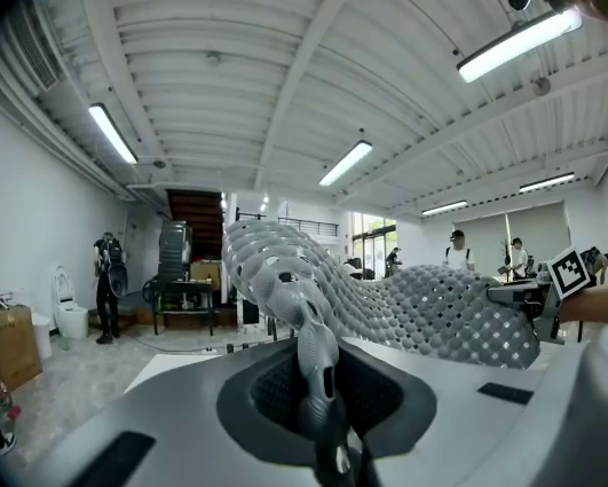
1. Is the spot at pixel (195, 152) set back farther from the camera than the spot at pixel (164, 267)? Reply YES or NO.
NO
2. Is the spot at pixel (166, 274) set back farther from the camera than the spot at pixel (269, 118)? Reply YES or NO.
YES
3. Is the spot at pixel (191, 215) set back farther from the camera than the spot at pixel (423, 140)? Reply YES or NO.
YES
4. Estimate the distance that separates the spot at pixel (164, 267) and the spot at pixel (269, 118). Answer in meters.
3.06
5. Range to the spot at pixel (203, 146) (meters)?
2.21
